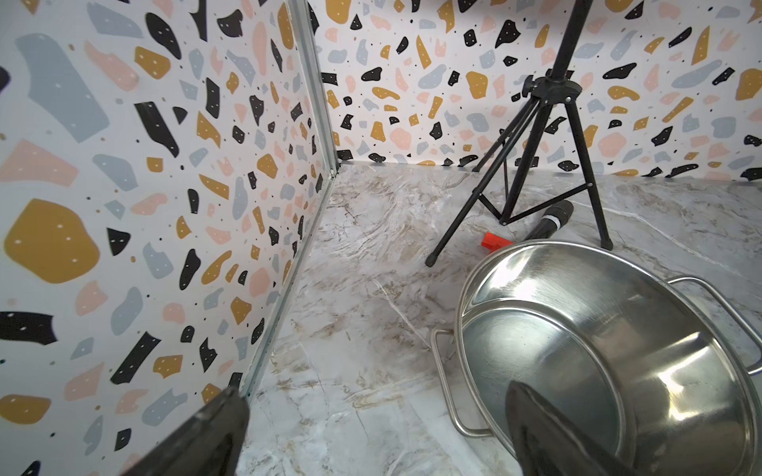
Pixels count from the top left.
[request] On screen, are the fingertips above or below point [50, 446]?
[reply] The fingertips appear above point [50, 446] in the photo.
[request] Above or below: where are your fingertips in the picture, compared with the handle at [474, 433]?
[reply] The fingertips appear above the handle at [474, 433] in the picture.
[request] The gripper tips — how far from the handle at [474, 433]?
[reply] The gap is 20.3 centimetres.
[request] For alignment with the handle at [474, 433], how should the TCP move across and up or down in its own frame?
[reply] Go 8.9 centimetres right and 16.2 centimetres down.
